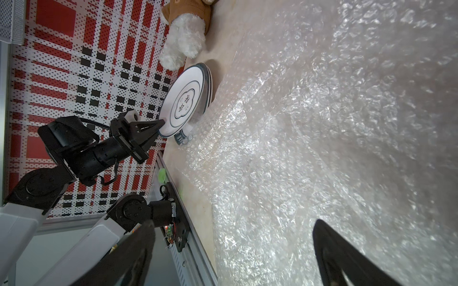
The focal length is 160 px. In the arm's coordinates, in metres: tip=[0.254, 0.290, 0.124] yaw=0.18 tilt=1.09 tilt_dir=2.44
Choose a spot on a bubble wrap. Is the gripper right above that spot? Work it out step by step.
Bubble wrap: pixel (326, 131)
Spot straight below the gripper: (313, 216)
Gap right in the image ~ 0.026 m
Gap up in the image ~ 0.077 m
Image right, in the arm's axes = (cos(yaw), sin(yaw)) = (cos(0.18), sin(0.18)) = (0.984, 0.179)
Image up, in the arm's axes = (-sin(yaw), cos(yaw)) = (-0.179, 0.984)
Move = gap right * image right + gap up * image up = 0.026 * (0.984, 0.179) + 0.077 * (-0.179, 0.984) = (0.012, 0.080) m
Goal = tip + move = (0.254, 0.290) + (0.012, 0.080) = (0.266, 0.370) m
Length of the move = sqrt(0.012**2 + 0.080**2) = 0.081 m
Lined up (within 0.02 m)? 0.081 >= 0.02, so no
